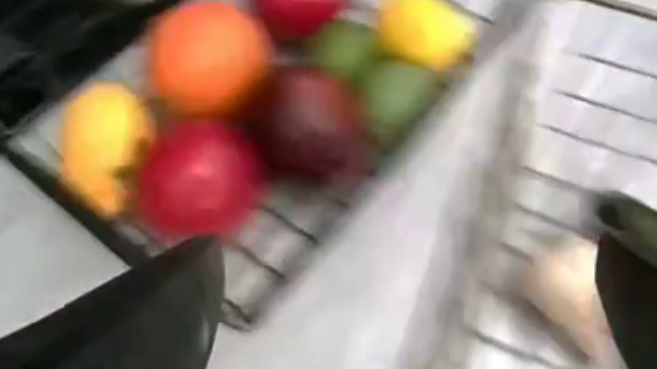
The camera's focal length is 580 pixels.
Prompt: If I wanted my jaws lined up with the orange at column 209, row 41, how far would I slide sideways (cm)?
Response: left: 9.5 centimetres

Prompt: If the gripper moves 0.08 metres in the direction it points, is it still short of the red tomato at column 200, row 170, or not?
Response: yes

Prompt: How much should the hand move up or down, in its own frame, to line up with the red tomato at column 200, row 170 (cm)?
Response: down: 5.1 centimetres

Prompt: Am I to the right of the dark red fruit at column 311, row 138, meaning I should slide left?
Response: yes

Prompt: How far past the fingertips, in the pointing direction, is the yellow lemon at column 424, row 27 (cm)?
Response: 27.9 centimetres

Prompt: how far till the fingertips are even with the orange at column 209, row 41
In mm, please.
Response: 236 millimetres

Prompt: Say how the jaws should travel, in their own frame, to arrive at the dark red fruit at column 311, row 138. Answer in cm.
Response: left: 3.5 centimetres / down: 4.1 centimetres / forward: 19.9 centimetres

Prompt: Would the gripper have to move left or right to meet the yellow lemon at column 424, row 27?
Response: right

